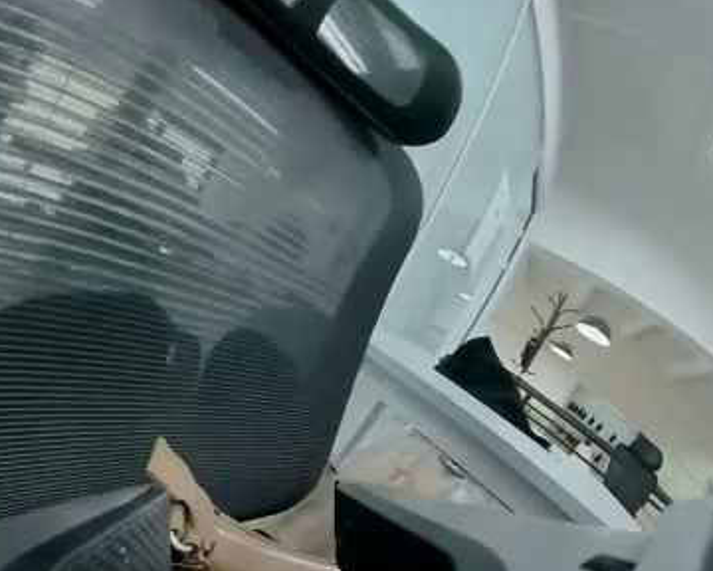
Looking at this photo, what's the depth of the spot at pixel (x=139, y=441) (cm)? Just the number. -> 14.8
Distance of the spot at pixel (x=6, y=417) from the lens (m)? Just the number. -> 0.079
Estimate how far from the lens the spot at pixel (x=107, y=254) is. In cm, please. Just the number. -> 13.9
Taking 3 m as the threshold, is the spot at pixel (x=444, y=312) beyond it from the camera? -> No.
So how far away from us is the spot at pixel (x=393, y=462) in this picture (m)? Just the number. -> 1.720
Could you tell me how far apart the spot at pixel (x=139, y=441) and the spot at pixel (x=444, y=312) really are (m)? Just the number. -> 1.726
